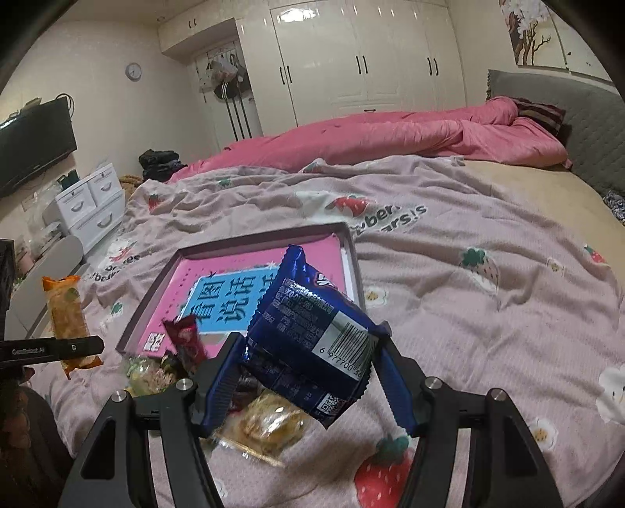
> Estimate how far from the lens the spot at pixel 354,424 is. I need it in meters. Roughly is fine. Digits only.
0.16
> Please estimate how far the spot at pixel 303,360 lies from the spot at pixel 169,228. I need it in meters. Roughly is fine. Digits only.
0.54
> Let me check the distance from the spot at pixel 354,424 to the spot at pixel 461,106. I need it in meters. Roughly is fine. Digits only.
3.14
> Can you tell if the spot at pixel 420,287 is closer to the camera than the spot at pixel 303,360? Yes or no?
no
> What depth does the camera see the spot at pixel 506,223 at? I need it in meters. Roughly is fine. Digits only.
0.29
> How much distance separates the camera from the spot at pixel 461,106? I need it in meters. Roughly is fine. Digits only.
1.83
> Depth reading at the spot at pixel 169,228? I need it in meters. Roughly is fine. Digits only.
0.50
